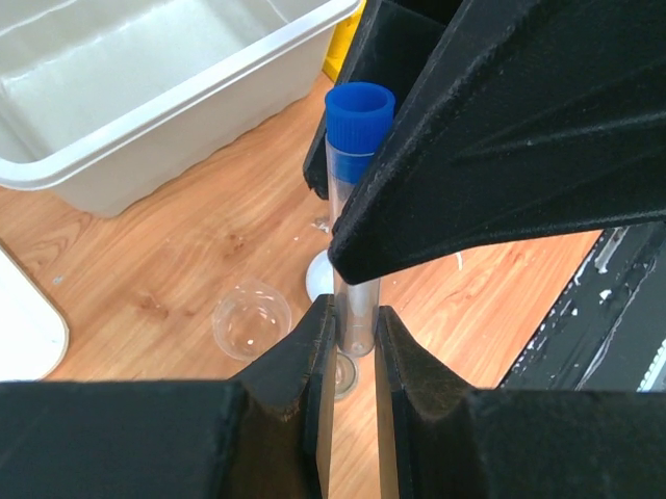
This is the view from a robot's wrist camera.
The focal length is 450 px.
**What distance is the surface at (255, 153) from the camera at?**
Roughly 445 millimeters

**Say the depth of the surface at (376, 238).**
Roughly 83 millimeters

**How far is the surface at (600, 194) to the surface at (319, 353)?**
Roughly 65 millimeters

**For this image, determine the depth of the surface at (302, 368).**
Roughly 88 millimeters

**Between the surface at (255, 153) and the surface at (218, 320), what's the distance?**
Roughly 165 millimeters

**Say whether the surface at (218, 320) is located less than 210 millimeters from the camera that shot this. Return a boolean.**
False

